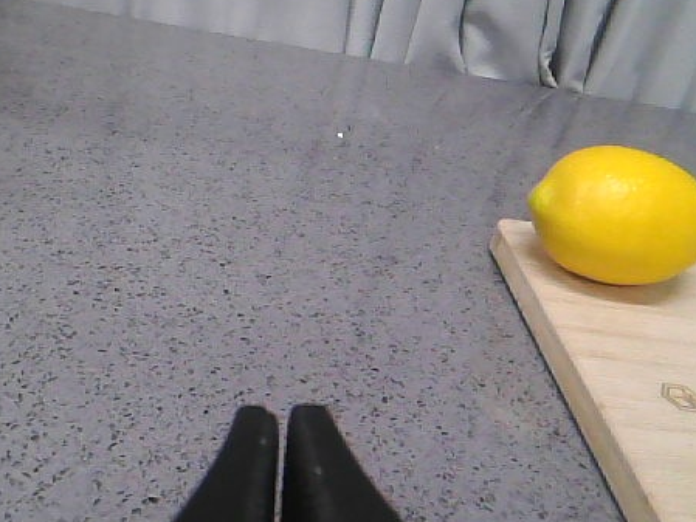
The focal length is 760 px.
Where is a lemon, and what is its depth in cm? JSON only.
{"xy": [619, 216], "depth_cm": 34.0}
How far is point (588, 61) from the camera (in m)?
0.726
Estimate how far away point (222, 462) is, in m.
0.090
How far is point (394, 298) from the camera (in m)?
0.370
